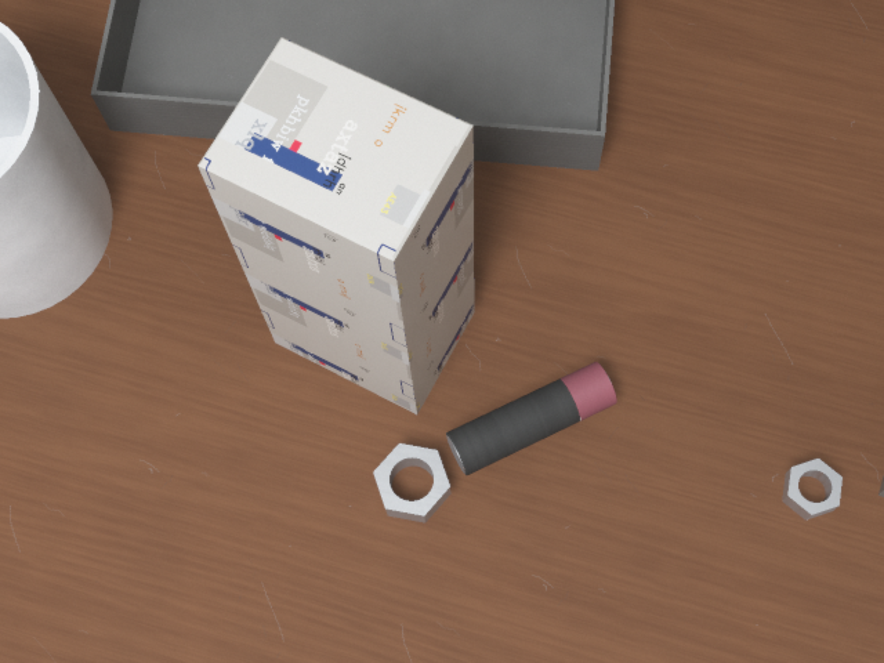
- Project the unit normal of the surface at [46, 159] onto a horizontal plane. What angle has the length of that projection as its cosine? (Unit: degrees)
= 0
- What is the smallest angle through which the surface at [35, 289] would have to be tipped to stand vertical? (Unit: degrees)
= 0
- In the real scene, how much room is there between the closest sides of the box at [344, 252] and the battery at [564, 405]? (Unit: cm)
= 1.5
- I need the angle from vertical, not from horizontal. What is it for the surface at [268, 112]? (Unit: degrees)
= 90
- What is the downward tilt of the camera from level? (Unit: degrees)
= 71
